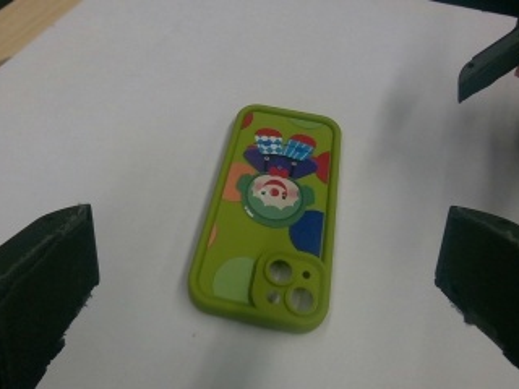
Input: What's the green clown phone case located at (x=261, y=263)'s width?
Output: 0.074 m
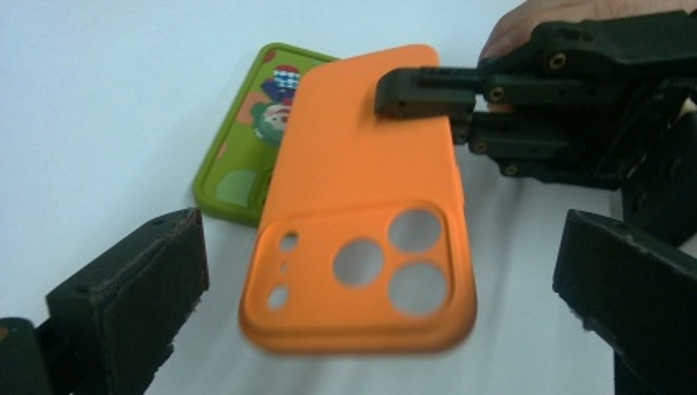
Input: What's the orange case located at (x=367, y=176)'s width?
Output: 0.069 m
